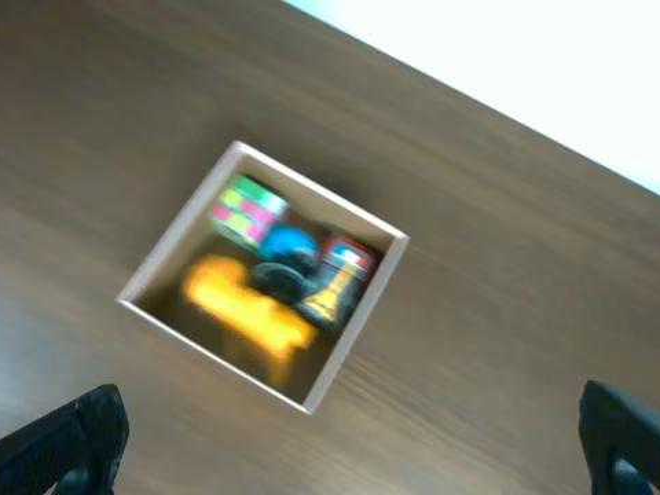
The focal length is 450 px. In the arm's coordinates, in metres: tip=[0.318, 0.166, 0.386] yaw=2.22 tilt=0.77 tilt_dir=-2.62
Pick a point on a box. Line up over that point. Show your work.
Box: at (150, 296)
Where the gripper would land: (295, 402)
Error right in the image: about -0.148 m
Error up in the image: about 0.097 m
Image right, in the arm's axes = (cos(yaw), sin(yaw)) = (cos(2.22), sin(2.22)) = (-0.605, 0.797)
Image up, in the arm's axes = (-sin(yaw), cos(yaw)) = (-0.797, -0.605)
Move = error right * image right + error up * image up = -0.148 * (-0.605, 0.797) + 0.097 * (-0.797, -0.605) = (0.012, -0.177) m
New position = tip + move = (0.318, 0.166) + (0.012, -0.177) = (0.330, -0.011) m
Length of the move = sqrt(0.012^2 + (-0.177)^2) = 0.177 m
Lined up already (within 0.02 m)? 0.177 >= 0.02, so no
